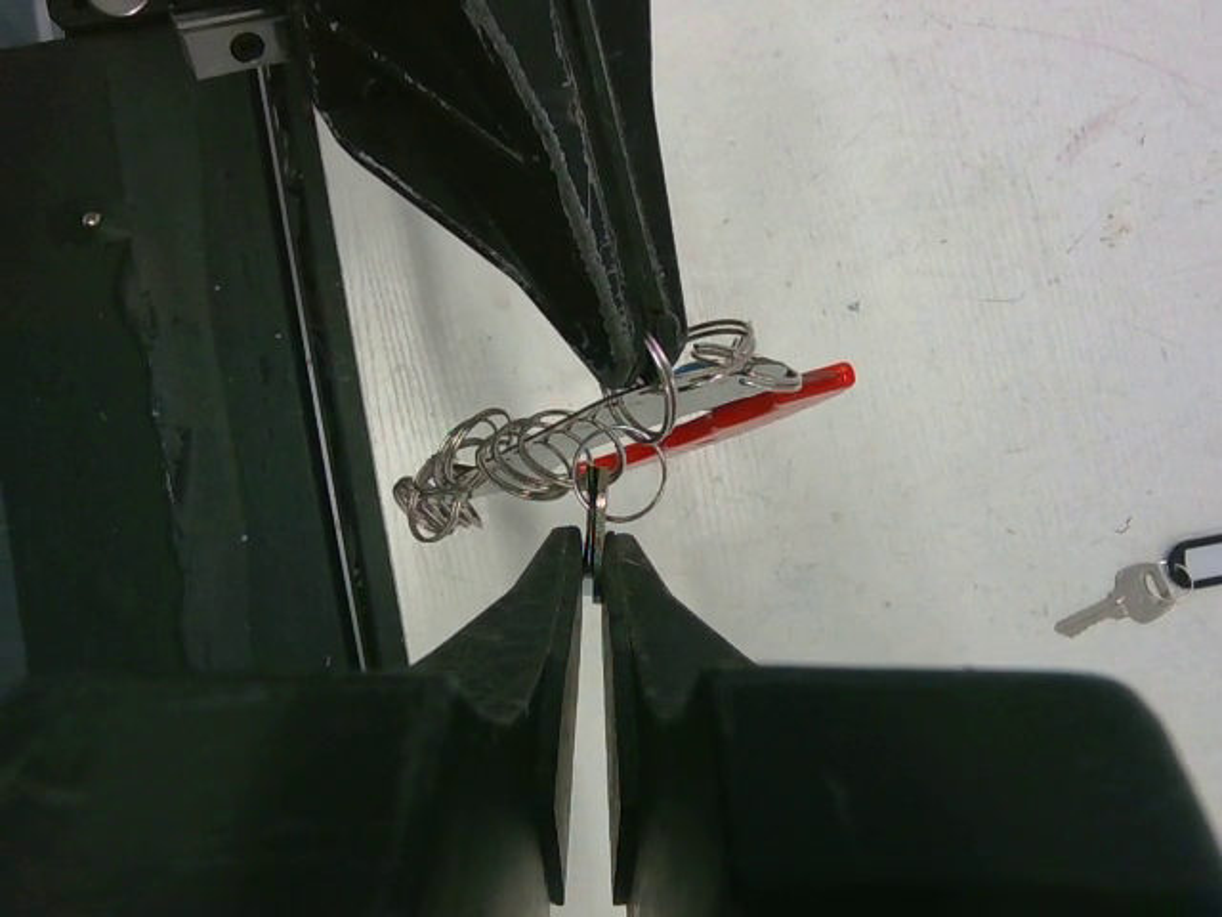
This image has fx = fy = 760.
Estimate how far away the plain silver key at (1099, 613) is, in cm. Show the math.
Physical span ≈ 5.3 cm
Endpoints: (1061, 633), (1166, 580)
Span in pixels = √((1166 − 1061)² + (633 − 580)²) = 118 px
Distance from the camera = focal length × physical span ÷ span in pixels = 760 × 5.3 ÷ 118 = 34.1 cm
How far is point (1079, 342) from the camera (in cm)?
33.8
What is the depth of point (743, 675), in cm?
3.6
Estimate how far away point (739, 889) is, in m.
0.035
